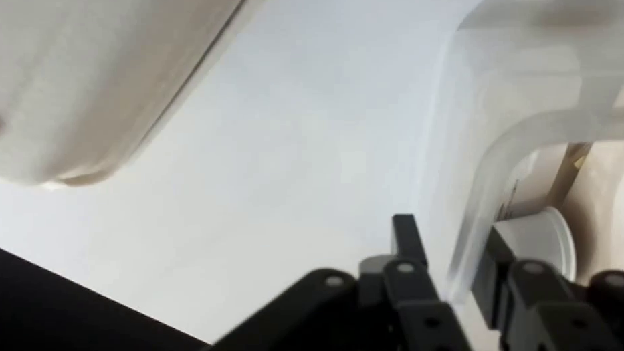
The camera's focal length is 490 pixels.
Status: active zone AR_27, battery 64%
Using depth, how far is the spot at x=542, y=317 from the white cup at x=549, y=232 (centimetres)? Reply in plain English. The real-world distance between the spot at x=542, y=317 and the white cup at x=549, y=232 is approximately 18.8 cm.
Tell me the distance from the camera to the white cup at x=549, y=232. [centimetres] Reply in plain English. In camera coordinates, the white cup at x=549, y=232 has a depth of 26.4 cm.
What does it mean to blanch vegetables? Boil briefly, then chill in ice water
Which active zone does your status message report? AR_27
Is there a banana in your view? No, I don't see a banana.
I'd like the distance from the camera to the spot at x=106, y=255. [centimetres] Reply in plain English. Looking through the camera, the spot at x=106, y=255 is about 29.2 cm away.
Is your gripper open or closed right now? It's open
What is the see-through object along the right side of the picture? A clear plastic container
Find the depth of the spot at x=32, y=81. [centimetres] Reply in plain English. The camera sees the spot at x=32, y=81 at a depth of 13.7 cm.
